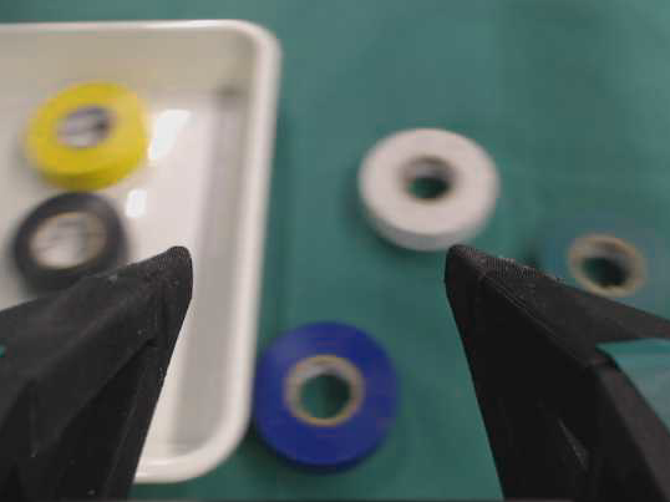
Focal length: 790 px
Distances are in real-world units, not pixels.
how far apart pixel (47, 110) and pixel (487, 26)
approximately 305 mm

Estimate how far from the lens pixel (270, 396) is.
approximately 402 mm

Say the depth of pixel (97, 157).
approximately 477 mm

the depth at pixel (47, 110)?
approximately 497 mm

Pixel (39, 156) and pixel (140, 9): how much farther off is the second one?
approximately 98 mm

